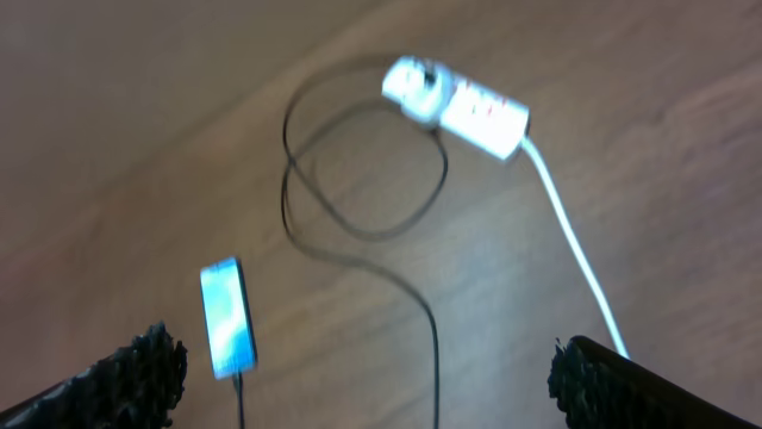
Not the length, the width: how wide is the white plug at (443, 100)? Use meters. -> 0.072 m
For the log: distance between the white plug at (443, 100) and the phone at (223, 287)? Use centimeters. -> Close to 41.8 cm.
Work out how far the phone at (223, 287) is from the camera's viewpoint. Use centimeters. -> Approximately 58.4 cm.
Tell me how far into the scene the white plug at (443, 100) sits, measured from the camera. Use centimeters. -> Maybe 48.5 cm.
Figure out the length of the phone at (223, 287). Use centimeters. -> Maybe 16.5 cm.
